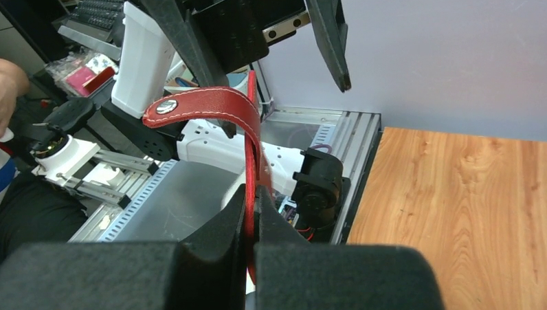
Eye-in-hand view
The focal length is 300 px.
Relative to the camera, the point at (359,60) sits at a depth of 628mm.
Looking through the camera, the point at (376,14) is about 547mm away.
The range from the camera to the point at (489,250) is 439mm.
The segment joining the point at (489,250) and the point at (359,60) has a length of 413mm.
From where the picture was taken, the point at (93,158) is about 867mm away.
